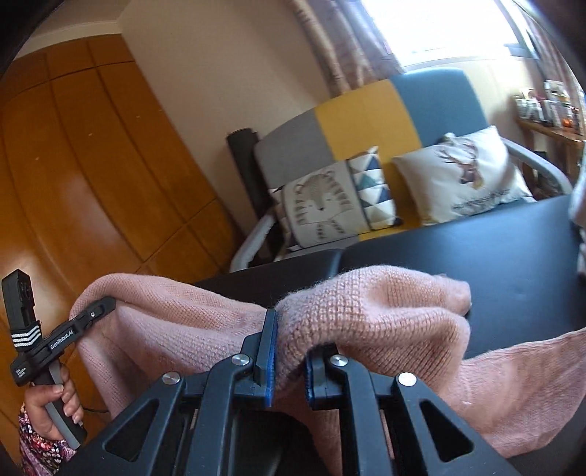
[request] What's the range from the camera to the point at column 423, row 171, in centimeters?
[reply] ~66.5 centimeters.
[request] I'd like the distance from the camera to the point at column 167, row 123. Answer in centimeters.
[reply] ~123.1 centimeters.
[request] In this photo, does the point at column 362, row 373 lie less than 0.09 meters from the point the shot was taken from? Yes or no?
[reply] Yes.
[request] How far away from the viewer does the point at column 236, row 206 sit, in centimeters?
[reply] ~157.2 centimeters.
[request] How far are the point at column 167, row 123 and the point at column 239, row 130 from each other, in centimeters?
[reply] ~62.9 centimeters.
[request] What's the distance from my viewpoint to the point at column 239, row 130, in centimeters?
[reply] ~112.2 centimeters.
